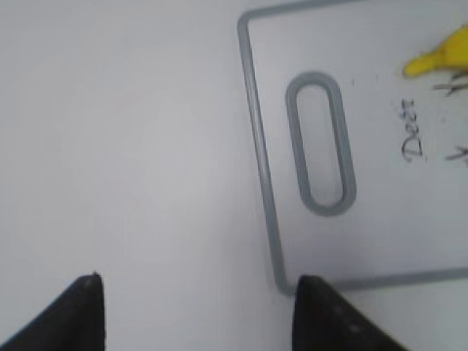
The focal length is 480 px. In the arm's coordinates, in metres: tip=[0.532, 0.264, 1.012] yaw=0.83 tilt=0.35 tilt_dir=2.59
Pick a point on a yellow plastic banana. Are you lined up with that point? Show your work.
Yellow plastic banana: pixel (466, 50)
Going straight down, the gripper lands at: (214, 225)
Error right in the image ≈ 0.167 m
Error up in the image ≈ 0.123 m
Image right, in the arm's axes = (cos(yaw), sin(yaw)) = (cos(0.83), sin(0.83)) = (0.675, 0.738)
Image up, in the arm's axes = (-sin(yaw), cos(yaw)) = (-0.738, 0.675)
Move = error right × image right + error up × image up = 0.167 × (0.675, 0.738) + 0.123 × (-0.738, 0.675) = (0.022, 0.206) m
Goal = tip + move = (0.532, 0.264) + (0.022, 0.206) = (0.554, 0.470) m
Distance to move = √(0.022² + 0.206²) = 0.207 m
Lined up (within 0.02 m)? 0.207 ≥ 0.02, so no
